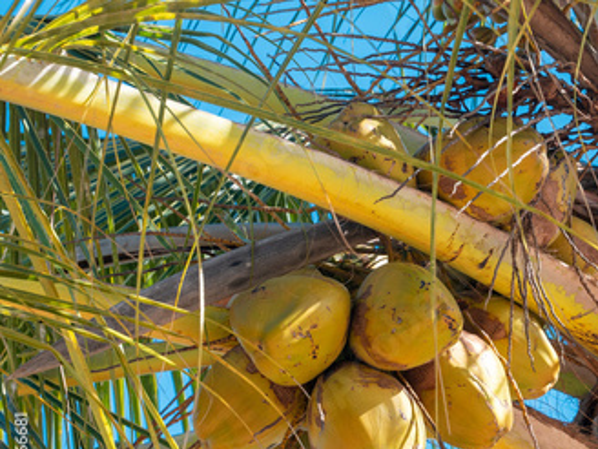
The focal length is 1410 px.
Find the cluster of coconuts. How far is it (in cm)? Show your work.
Position in the image: (369, 373)
Edges: (197, 391), (558, 358)
Apparent size = √((558 - 197)² + (391 - 358)²) = 363 px
Actual size ≈ 58.2 cm
Depth = focal length · actual size / apparent size = 1410 · 58.2 / 363 = 226.1 cm
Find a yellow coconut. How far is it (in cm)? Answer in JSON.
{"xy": [365, 431], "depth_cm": 220.2}
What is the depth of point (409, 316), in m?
2.220
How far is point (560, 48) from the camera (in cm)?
250.8
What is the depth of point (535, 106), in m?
2.480
